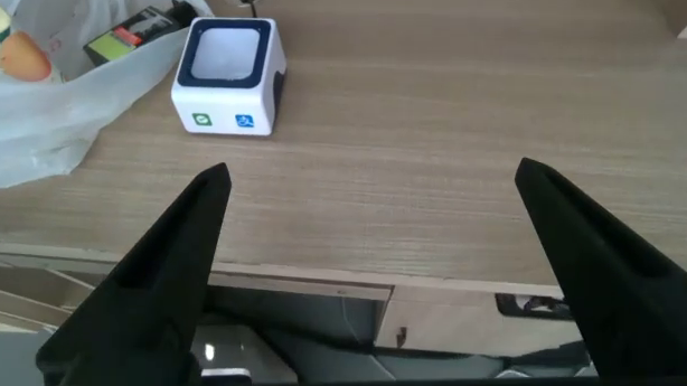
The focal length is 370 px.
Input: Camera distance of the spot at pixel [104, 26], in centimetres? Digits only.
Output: 43.4
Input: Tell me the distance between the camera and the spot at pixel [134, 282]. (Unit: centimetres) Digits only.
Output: 7.8
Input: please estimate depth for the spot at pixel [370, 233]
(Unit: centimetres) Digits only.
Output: 33.8
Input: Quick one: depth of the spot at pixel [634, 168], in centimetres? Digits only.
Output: 38.3
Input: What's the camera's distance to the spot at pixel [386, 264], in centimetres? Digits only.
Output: 32.3
